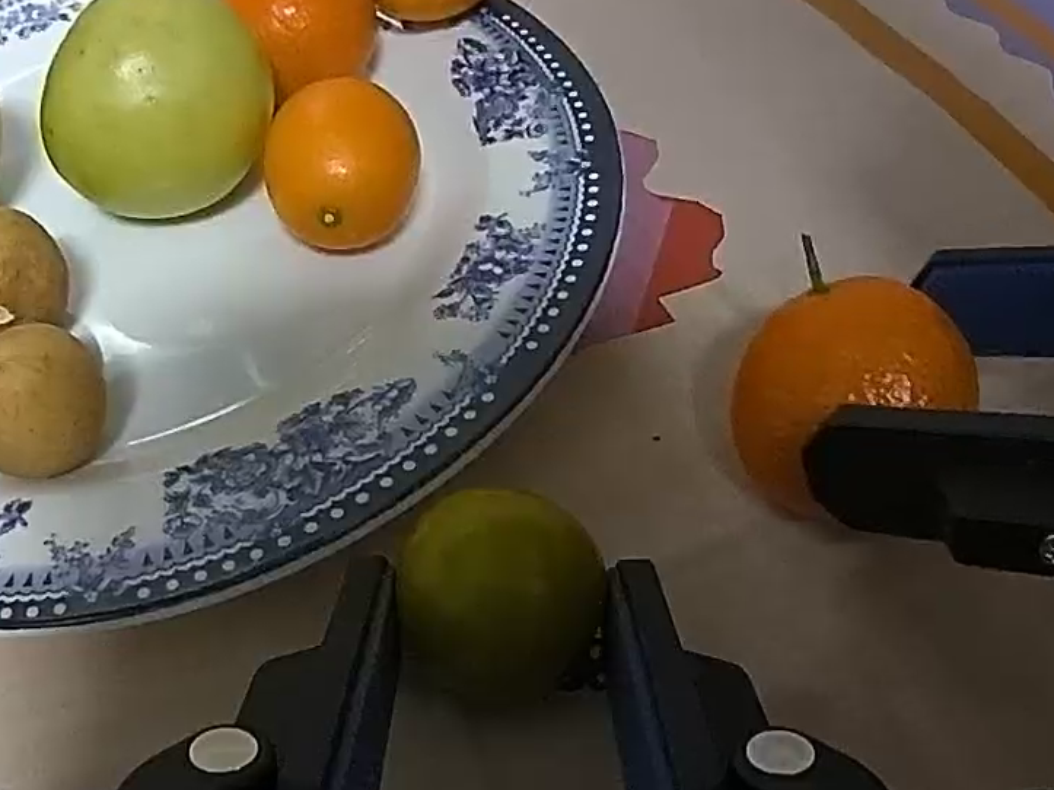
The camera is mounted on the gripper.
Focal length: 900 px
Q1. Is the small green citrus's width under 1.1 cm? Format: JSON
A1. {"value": false}

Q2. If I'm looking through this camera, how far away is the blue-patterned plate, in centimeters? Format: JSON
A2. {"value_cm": 16.9}

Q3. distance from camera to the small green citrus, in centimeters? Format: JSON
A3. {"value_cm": 10.7}

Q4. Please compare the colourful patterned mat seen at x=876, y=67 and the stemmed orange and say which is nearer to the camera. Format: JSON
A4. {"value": "stemmed orange"}

